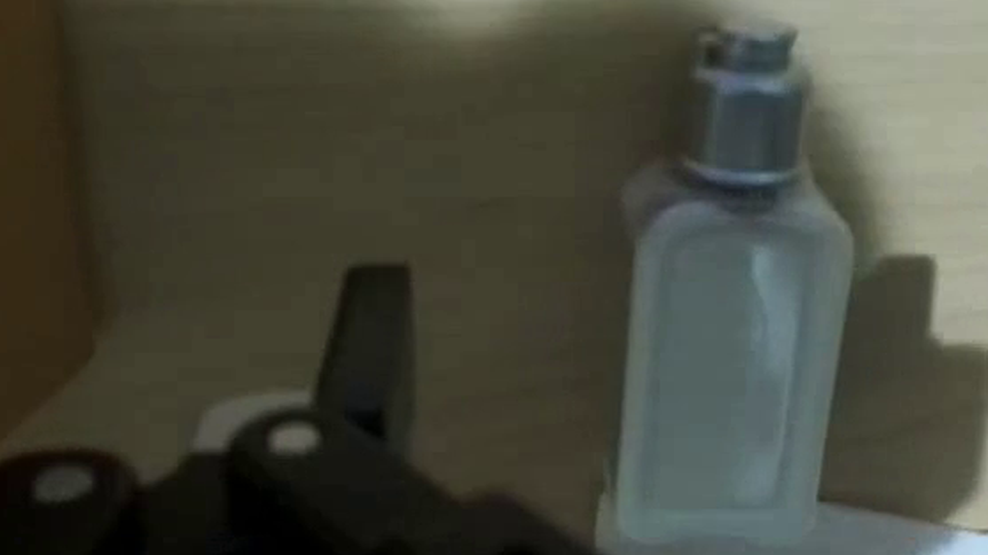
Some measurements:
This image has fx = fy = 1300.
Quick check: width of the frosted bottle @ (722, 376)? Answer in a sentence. The span of the frosted bottle @ (722, 376) from edge to edge is 3.1 centimeters.
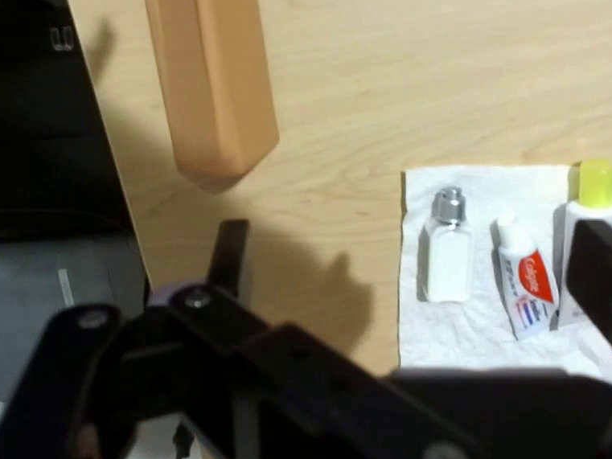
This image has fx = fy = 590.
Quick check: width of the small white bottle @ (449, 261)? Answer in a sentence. The span of the small white bottle @ (449, 261) from edge to edge is 3.1 centimeters.
